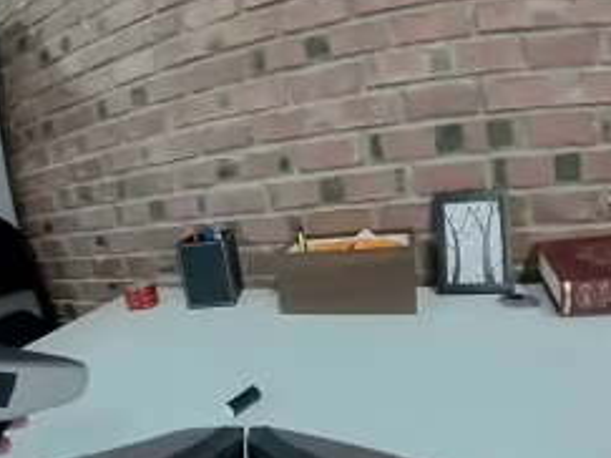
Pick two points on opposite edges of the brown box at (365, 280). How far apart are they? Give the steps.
Actual span: about 19.4 cm
Edge pixels: (277, 280), (416, 280)
Apparent span = 416 - 277 = 139 px
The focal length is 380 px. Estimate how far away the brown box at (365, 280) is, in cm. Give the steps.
Depth = focal length * actual span / apparent span = 380 * 19.4 / 139 = 53.0 cm
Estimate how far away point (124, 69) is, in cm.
72.4
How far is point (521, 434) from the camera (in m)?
0.247
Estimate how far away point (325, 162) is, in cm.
61.8
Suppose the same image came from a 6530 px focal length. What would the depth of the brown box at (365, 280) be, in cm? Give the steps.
Depth = focal length * actual span / apparent span = 6530 * 19.4 / 139 = 911.4 cm
